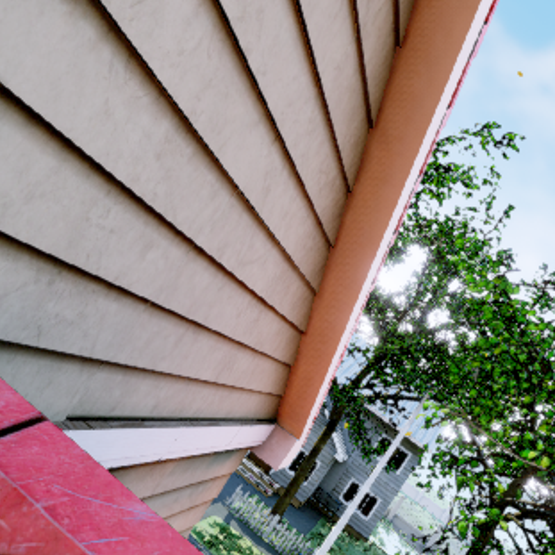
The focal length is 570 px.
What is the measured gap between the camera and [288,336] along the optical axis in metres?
3.78

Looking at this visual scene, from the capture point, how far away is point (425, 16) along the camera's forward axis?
2368mm

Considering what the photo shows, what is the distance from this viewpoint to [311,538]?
25624mm

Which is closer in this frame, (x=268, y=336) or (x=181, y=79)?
(x=181, y=79)

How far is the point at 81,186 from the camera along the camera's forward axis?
1467 millimetres

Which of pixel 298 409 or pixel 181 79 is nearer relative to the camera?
pixel 181 79

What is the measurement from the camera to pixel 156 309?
2138 millimetres

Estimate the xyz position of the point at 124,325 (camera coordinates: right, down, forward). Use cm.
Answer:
(-50, 16, 201)

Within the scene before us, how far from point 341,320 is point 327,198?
3.61ft

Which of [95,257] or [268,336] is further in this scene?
[268,336]

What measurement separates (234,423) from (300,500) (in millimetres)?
27665

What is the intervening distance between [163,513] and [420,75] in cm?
304

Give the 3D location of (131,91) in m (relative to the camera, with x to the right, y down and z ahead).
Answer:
(-0.34, -0.44, 1.41)

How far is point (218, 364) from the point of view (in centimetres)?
299

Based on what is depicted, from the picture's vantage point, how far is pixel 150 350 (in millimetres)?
2269

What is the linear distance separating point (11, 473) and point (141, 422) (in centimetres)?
170

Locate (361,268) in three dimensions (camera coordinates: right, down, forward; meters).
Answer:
(0.52, -0.05, 3.37)

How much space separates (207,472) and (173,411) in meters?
1.45

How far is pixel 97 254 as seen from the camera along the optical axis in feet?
5.44

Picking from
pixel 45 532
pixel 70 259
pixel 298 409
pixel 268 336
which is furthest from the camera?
pixel 298 409

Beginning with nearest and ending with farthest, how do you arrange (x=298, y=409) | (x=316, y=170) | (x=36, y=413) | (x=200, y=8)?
(x=36, y=413)
(x=200, y=8)
(x=316, y=170)
(x=298, y=409)

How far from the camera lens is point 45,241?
1.46m

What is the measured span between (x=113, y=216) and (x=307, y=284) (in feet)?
6.49
